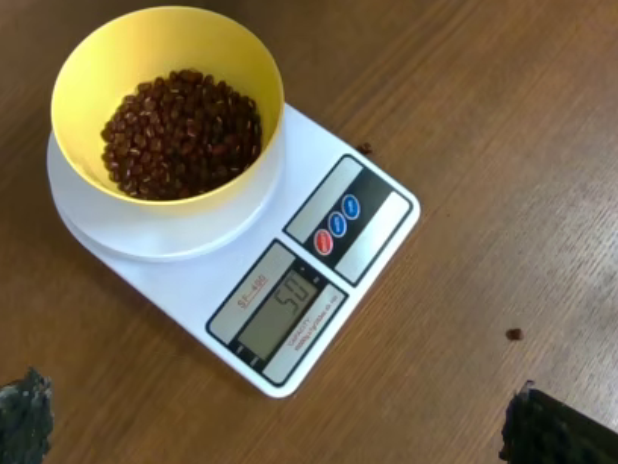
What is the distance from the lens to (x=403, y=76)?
368mm

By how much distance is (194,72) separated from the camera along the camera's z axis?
0.991 feet

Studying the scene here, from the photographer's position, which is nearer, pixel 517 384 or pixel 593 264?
pixel 517 384

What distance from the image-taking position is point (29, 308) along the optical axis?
0.29m

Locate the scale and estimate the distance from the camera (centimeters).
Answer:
(396, 191), 31.6 centimeters

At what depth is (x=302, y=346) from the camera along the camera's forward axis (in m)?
0.28

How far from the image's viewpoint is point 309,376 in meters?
0.29

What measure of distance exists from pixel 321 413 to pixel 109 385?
125 millimetres

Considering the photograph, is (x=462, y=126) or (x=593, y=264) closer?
(x=593, y=264)

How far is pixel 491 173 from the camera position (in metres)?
0.35

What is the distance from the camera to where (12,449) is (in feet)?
0.26

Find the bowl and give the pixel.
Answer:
[88, 76]

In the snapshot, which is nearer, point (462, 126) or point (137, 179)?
point (137, 179)

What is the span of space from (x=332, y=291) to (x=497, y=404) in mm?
118

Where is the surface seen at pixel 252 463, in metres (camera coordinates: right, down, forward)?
(-0.032, 0.130, 0.274)

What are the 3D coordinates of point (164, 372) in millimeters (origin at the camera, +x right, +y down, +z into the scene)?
(-86, 83, 287)

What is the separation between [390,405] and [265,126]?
178 millimetres

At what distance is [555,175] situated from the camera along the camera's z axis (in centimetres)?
34.9

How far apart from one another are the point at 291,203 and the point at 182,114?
84 millimetres
